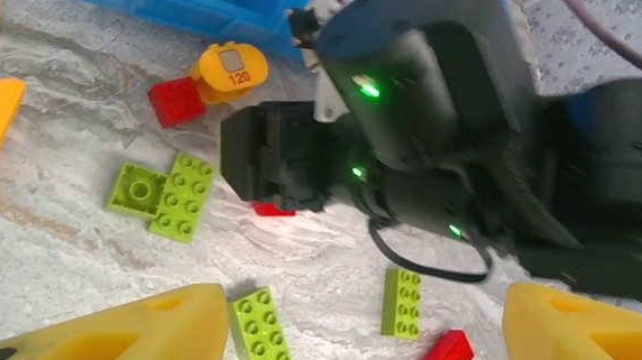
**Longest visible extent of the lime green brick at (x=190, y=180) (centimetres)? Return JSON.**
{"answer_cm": 6.3}

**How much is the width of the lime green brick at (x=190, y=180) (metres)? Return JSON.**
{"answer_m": 0.030}

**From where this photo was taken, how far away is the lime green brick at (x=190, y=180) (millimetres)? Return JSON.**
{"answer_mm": 340}

